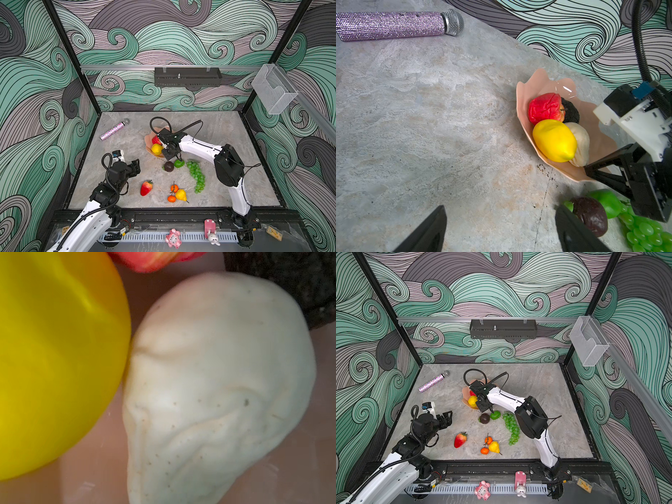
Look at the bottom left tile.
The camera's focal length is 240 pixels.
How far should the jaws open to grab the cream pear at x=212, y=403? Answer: 0.067 metres.
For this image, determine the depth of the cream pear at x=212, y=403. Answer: 0.063 metres.
